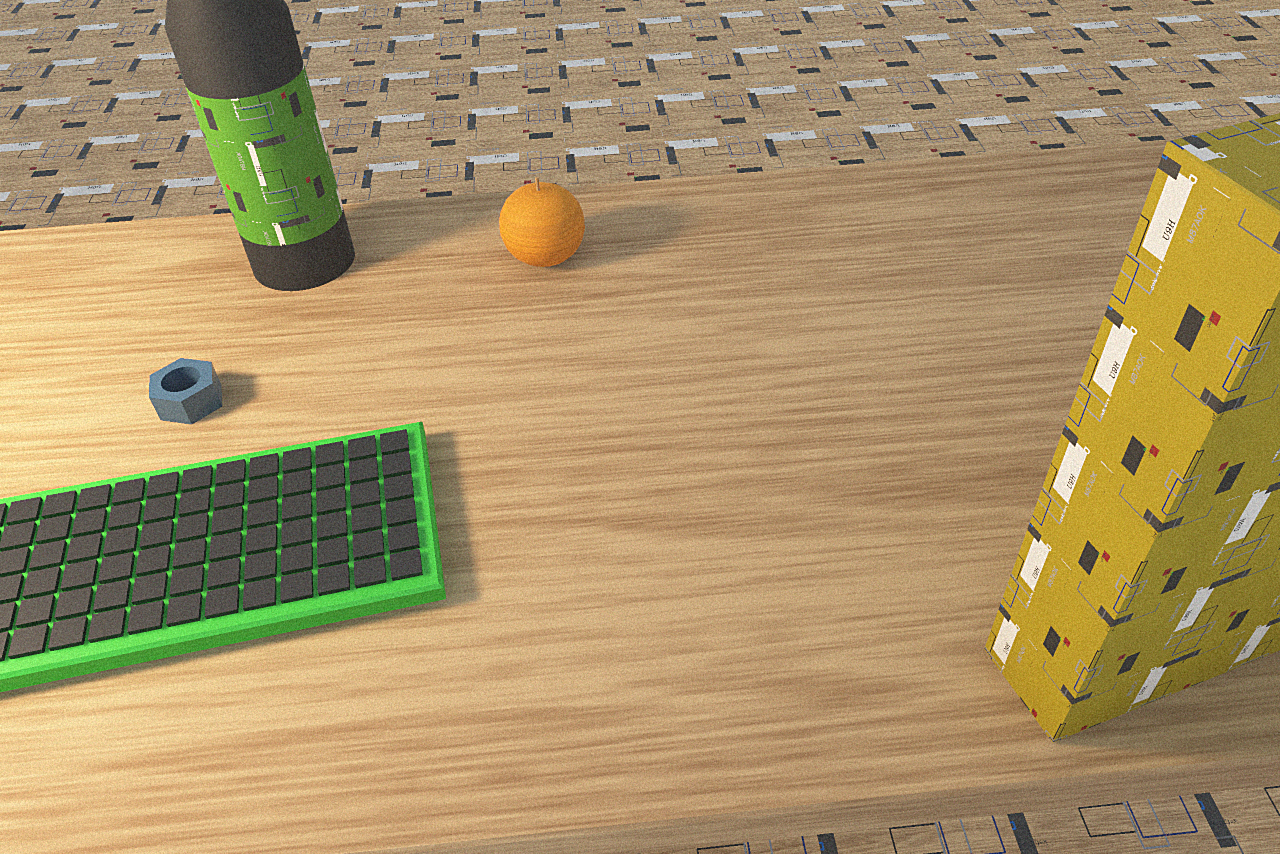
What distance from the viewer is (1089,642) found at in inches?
16.93

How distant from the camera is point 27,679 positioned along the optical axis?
0.514m

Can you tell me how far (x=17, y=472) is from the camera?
2.061 ft

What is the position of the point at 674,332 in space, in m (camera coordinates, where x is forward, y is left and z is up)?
(0.704, -0.024, 0.065)

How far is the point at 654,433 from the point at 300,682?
0.815 feet

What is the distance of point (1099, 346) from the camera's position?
1.228 ft

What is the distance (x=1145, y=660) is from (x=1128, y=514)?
0.345ft

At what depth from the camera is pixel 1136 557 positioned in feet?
1.270

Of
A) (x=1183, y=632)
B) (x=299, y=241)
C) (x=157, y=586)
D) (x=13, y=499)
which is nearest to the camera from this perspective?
(x=1183, y=632)

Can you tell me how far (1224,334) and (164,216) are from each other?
211.0cm

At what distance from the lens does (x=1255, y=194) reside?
296mm

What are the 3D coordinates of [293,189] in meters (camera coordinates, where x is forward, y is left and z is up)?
(0.699, 0.236, 0.162)

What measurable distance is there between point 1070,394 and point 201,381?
54.9 cm

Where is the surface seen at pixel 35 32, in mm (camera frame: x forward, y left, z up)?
(2718, 1599, 1043)

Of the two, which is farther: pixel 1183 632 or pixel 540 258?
pixel 540 258

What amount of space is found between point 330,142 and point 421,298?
5.510ft

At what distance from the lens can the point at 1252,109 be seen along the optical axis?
2.220 m

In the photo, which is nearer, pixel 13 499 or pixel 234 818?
pixel 234 818

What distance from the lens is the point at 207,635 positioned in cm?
52.3

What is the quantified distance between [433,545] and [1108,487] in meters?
0.338

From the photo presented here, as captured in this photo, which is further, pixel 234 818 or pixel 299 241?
pixel 299 241

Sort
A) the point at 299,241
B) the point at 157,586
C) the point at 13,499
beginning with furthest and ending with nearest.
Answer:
the point at 299,241
the point at 13,499
the point at 157,586

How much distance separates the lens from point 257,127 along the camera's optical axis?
66.2 centimetres
